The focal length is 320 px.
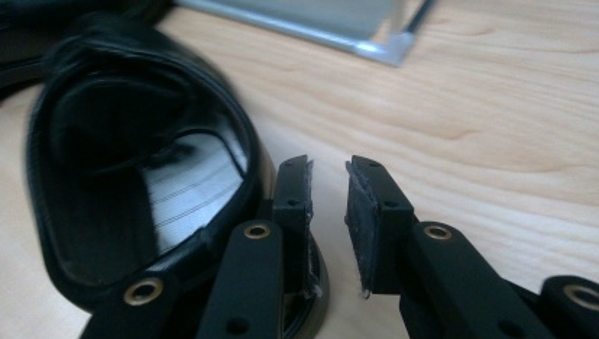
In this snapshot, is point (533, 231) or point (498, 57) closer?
point (533, 231)

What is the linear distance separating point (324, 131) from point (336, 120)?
0.011m

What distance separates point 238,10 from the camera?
283 millimetres

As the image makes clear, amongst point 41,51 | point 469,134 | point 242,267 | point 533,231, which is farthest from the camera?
point 41,51

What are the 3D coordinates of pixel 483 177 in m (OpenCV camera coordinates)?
(0.103, 0.004, 0.176)

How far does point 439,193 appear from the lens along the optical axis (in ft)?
0.574

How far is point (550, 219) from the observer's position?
0.159 metres

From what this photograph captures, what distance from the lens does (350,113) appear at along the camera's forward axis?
0.212 m

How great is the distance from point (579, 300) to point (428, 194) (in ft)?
0.402

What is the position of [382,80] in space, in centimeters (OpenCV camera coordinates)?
(5.9, -6.3, 22.3)

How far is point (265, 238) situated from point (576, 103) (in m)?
0.220

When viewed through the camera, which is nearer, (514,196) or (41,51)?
(514,196)

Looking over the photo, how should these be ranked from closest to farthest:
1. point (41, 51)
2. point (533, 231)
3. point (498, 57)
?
point (533, 231)
point (498, 57)
point (41, 51)

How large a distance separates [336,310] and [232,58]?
207 mm

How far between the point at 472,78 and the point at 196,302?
0.222 meters

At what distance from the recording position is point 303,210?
0.076 metres

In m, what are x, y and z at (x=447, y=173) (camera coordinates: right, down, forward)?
(0.085, 0.002, 0.180)

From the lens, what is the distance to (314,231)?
0.175 m

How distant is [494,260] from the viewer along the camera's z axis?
0.154m

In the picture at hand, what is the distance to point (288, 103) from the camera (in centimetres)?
22.6

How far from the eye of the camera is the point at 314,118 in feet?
0.706

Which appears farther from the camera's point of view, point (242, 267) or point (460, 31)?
point (460, 31)

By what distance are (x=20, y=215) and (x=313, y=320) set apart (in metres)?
0.209
